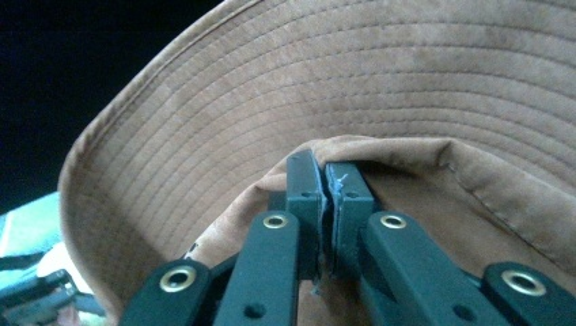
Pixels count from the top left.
distance from camera to the surface at 72,304 = 272mm.
the surface at 56,307 depth from viewpoint = 264mm.
spatial distance the surface at 56,307 to the surface at 22,285 = 36mm.
the surface at 22,285 distance to camera = 264mm.
